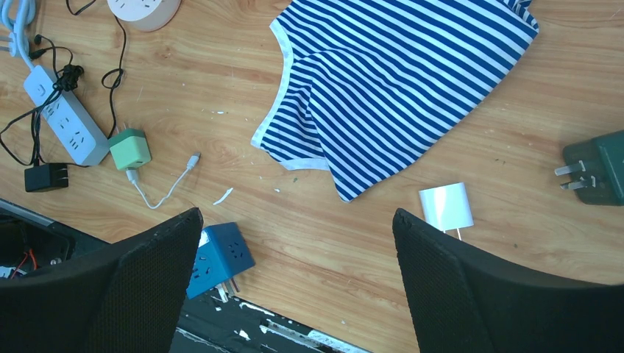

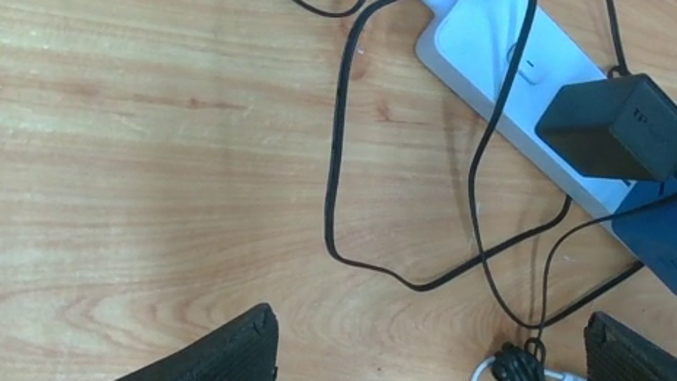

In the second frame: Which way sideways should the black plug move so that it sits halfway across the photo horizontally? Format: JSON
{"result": "left"}
